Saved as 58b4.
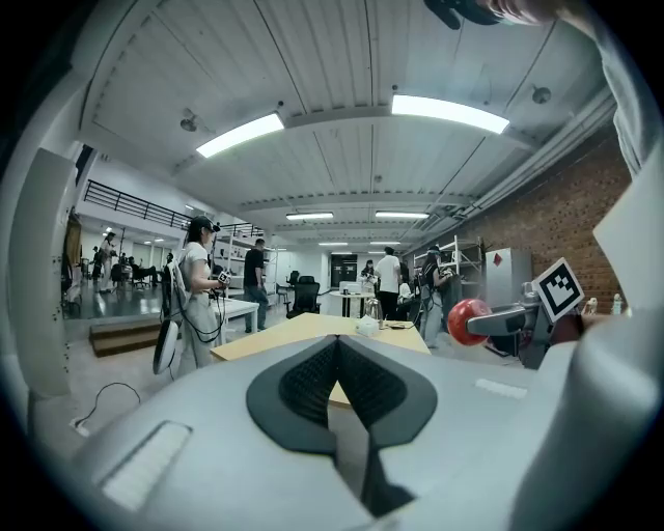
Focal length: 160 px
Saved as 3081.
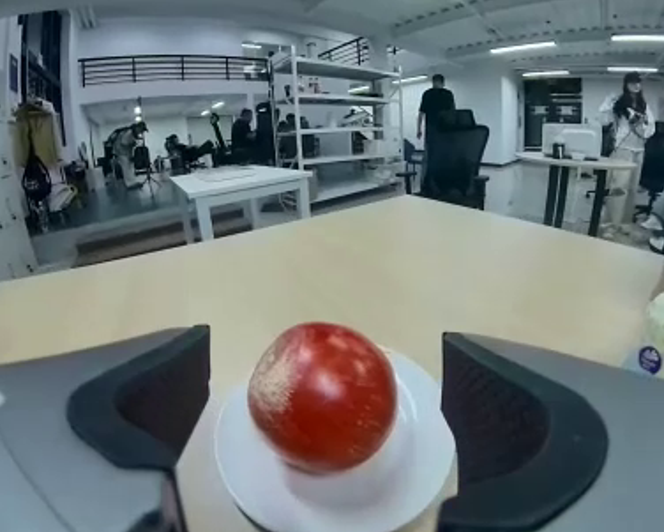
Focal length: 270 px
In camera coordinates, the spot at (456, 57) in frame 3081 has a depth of 4.14 meters.
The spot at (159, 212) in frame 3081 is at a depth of 2.58 meters.
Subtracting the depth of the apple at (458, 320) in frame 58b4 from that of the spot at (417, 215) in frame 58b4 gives 2.97 meters.
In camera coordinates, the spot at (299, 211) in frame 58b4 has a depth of 4.07 meters.
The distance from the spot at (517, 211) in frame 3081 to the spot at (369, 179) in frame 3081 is 2.11 meters.
